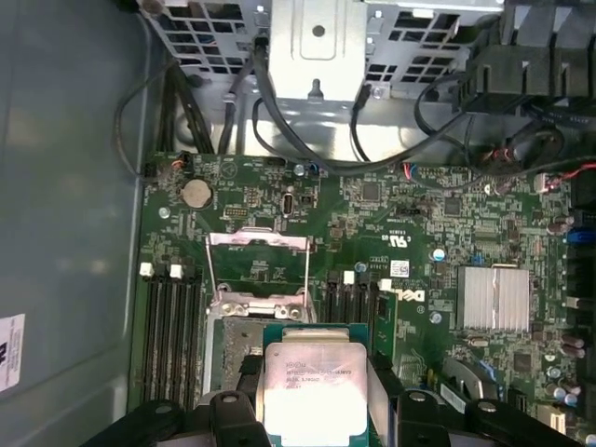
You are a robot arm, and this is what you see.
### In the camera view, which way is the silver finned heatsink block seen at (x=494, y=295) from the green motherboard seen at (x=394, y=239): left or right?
Right

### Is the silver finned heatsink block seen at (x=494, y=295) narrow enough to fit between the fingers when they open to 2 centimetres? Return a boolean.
False

